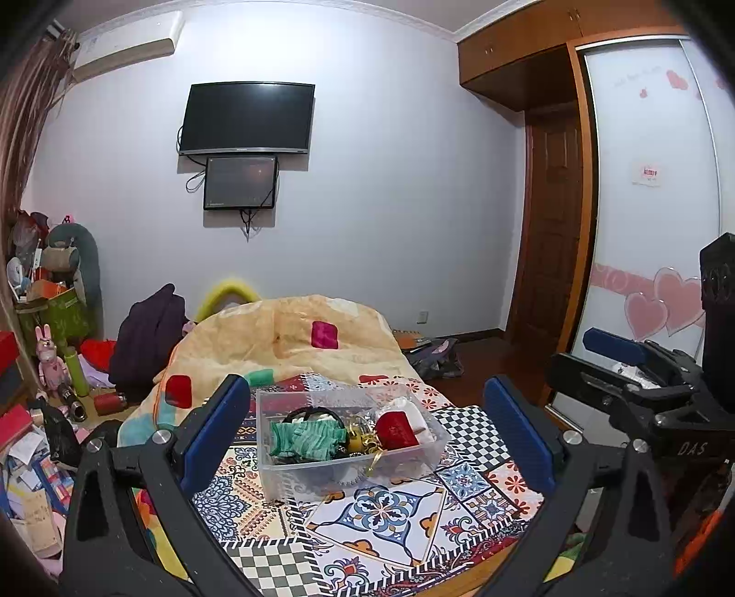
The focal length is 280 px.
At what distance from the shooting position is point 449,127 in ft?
5.49

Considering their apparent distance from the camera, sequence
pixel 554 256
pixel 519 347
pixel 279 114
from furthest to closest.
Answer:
pixel 519 347 > pixel 554 256 > pixel 279 114

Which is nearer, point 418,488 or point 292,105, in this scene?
point 418,488

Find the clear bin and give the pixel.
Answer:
(322, 478)

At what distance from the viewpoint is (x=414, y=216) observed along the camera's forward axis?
69.66 inches

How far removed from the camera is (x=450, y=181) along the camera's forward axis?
1791 millimetres

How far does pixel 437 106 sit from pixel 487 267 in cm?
128.7

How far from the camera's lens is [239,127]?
3.869 feet

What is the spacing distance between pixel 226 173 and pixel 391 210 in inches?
39.46

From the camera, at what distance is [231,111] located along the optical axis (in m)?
1.13

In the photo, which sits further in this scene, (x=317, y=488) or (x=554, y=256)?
(x=554, y=256)

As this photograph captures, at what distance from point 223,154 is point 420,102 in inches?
50.94

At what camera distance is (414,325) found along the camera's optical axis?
2013mm

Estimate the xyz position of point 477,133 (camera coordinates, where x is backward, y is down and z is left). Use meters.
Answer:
(-1.759, -1.231, -0.820)

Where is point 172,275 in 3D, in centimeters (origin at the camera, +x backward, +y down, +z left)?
(-132.7, -12.2, 111.8)

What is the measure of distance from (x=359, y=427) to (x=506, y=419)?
325 mm

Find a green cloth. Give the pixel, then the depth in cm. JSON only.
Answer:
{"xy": [306, 439], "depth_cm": 33.2}

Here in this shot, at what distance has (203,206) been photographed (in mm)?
1300

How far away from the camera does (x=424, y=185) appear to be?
5.680 ft
